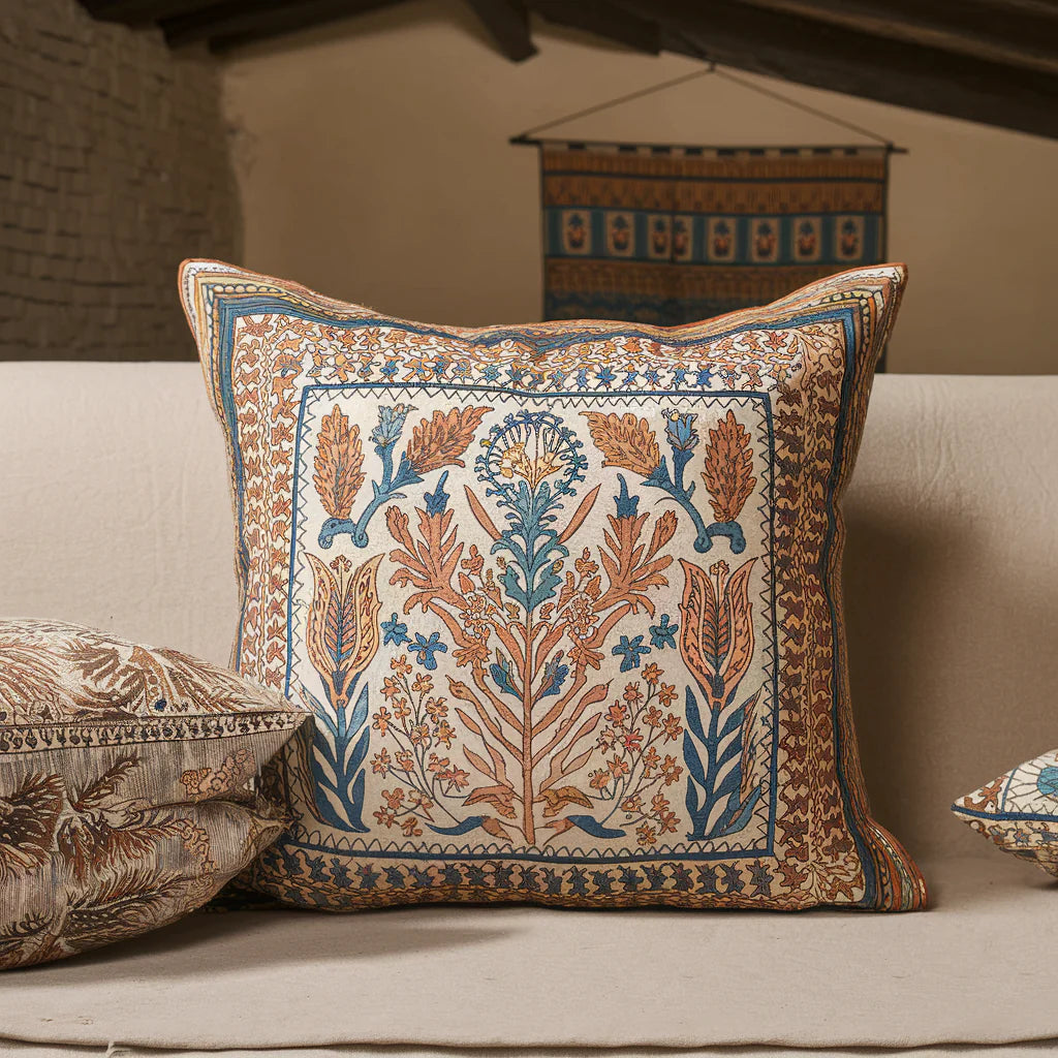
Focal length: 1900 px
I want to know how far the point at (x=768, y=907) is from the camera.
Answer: Approximately 1.33 m
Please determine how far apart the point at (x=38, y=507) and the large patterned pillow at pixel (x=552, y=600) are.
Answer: Approximately 0.50 m
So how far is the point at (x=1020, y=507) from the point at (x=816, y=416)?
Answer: Approximately 0.29 m
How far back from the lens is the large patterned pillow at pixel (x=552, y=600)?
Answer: Approximately 1.31 m
